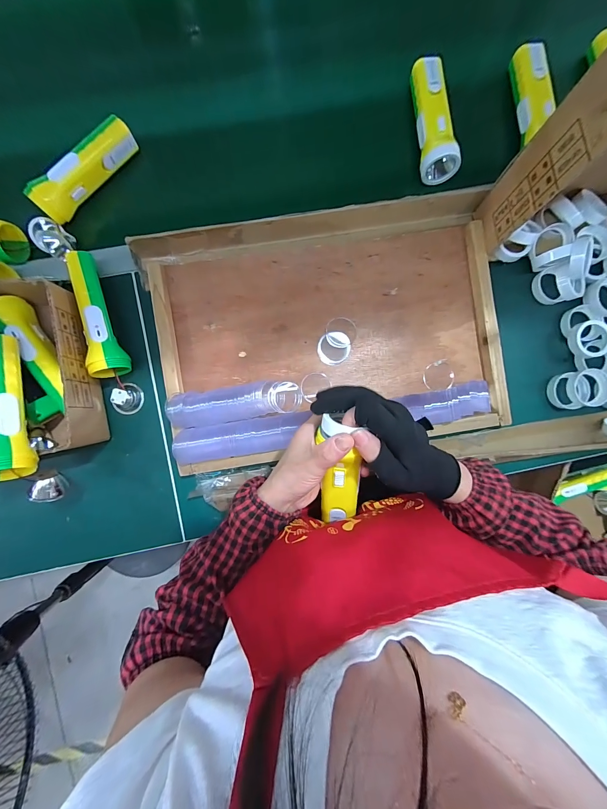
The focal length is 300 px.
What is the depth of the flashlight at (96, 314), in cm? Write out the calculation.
Edge pixels: (86, 251), (111, 378)
True span ≈ 17.5 cm
Span in pixels = √((111 − 86)² + (378 − 251)²) = 129 px
Distance = focal length × true span ÷ span in pixels = 300 × 17.5 ÷ 129 = 40.7 cm
